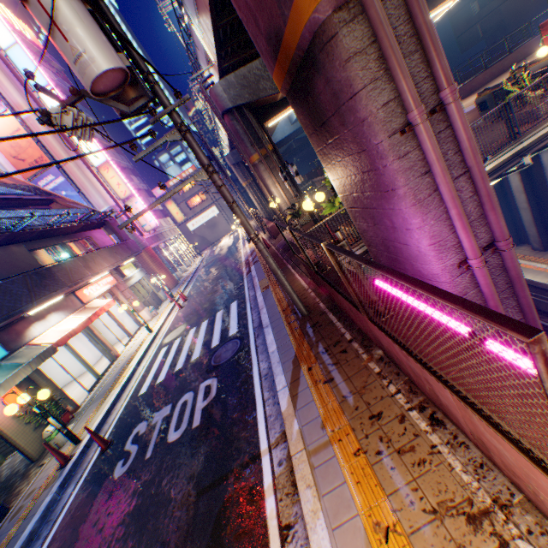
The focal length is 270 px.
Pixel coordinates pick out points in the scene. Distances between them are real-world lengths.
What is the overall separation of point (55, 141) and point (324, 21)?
27412 millimetres

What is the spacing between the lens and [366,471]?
3113mm

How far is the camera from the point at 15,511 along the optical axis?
6.91 m

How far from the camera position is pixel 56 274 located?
12.1m

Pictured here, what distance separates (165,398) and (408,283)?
8.31 m

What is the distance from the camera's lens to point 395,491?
111 inches

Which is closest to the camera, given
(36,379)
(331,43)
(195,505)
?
(331,43)

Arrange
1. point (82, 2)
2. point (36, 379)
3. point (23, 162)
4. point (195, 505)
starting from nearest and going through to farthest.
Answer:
1. point (195, 505)
2. point (82, 2)
3. point (36, 379)
4. point (23, 162)

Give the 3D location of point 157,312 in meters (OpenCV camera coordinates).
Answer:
(-8.17, 2.72, 19.16)

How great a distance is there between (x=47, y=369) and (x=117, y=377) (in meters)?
7.99

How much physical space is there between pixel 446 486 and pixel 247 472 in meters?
2.84

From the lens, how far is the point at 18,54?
72.5 ft

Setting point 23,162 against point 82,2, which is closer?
point 82,2

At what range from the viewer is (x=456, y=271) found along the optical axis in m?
4.95

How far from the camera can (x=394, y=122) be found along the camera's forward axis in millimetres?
4176

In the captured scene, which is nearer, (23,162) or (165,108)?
(165,108)

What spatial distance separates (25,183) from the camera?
19.4 m

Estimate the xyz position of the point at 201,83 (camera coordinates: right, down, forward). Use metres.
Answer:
(-4.25, -11.20, 16.11)

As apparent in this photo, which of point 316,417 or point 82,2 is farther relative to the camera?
point 82,2

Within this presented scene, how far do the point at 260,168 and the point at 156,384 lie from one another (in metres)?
13.5

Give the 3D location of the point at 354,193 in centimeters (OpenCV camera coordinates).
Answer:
(179, -179, 606)

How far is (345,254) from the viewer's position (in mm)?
2637

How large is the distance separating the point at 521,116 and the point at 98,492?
15.9 metres
